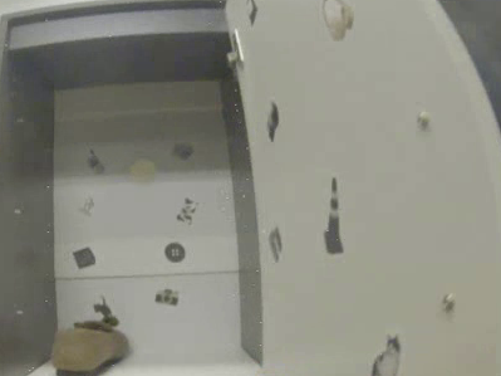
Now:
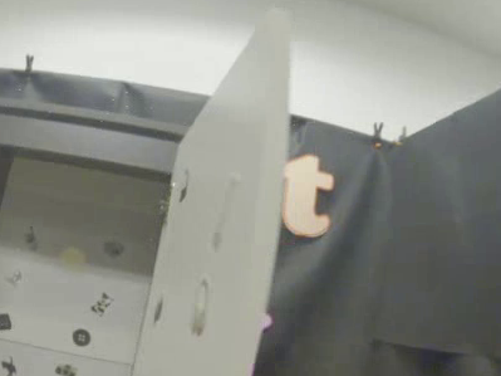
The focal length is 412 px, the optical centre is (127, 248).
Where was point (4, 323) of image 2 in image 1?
[87, 259]
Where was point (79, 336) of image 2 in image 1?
[172, 251]
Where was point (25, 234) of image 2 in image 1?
[87, 159]
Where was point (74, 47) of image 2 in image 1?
hidden
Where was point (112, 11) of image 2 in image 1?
out of view
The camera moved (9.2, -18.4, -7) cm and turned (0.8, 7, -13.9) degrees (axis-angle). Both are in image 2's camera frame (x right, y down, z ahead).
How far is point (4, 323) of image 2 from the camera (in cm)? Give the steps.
Same point in image 1: (87, 259)
Lens distortion: too large to triangulate
Estimated depth ~ 85.4 cm
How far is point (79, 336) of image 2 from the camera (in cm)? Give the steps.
Same point in image 1: (172, 251)
Lens distortion: too large to triangulate
Estimated depth ~ 84.7 cm
